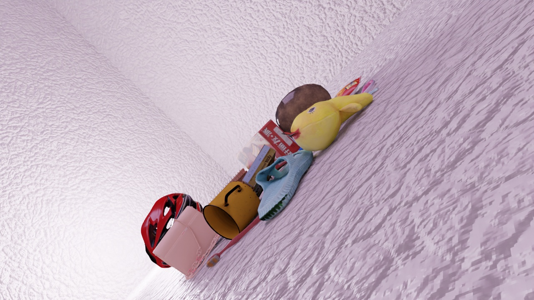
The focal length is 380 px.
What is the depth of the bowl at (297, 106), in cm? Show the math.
Opposite edges: (278, 125), (323, 87)
Physical size parallel to the image plane ≈ 15.8 cm
Apparent size = √((323 - 278)² + (125 - 87)²) = 59 px
Depth = focal length × physical size / apparent size = 380 × 15.8 / 59 = 101.8 cm
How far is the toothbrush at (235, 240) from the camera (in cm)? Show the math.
Opposite edges: (207, 266), (258, 217)
Physical size parallel to the image plane ≈ 14.9 cm
Apparent size = √((258 - 207)² + (266 - 217)²) = 71 px
Depth = focal length × physical size / apparent size = 380 × 14.9 / 71 = 79.7 cm
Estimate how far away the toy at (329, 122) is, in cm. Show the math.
Opposite edges: (366, 93), (310, 151)
Physical size parallel to the image plane ≈ 17.5 cm
Apparent size = √((366 - 310)² + (151 - 93)²) = 81 px
Depth = focal length × physical size / apparent size = 380 × 17.5 / 81 = 82.1 cm
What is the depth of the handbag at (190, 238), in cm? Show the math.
Opposite edges: (202, 213), (166, 263)
Physical size parallel to the image plane ≈ 15.6 cm
Apparent size = √((202 - 166)² + (263 - 213)²) = 62 px
Depth = focal length × physical size / apparent size = 380 × 15.6 / 62 = 95.6 cm
